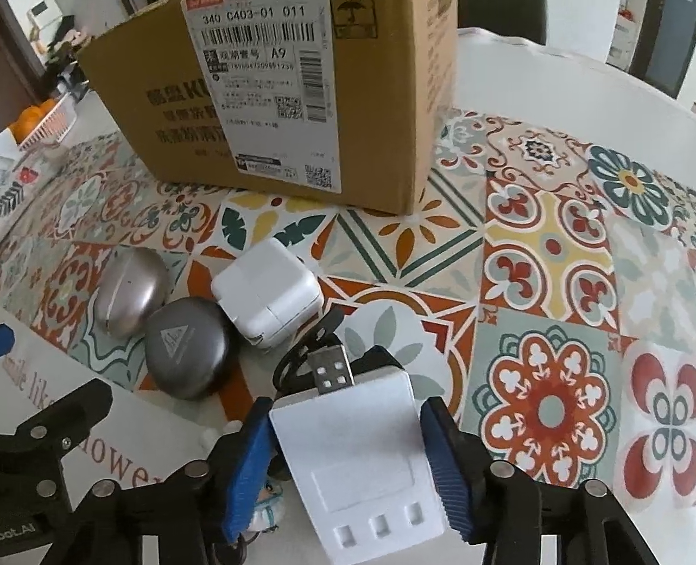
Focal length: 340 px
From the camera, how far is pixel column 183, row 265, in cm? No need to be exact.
around 21cm

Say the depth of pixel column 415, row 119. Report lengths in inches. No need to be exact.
around 5in

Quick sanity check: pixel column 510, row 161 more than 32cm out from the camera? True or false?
false

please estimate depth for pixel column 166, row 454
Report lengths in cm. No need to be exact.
around 15cm

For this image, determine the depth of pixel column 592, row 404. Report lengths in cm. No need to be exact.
around 13cm

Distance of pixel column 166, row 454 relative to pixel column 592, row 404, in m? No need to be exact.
around 0.23m

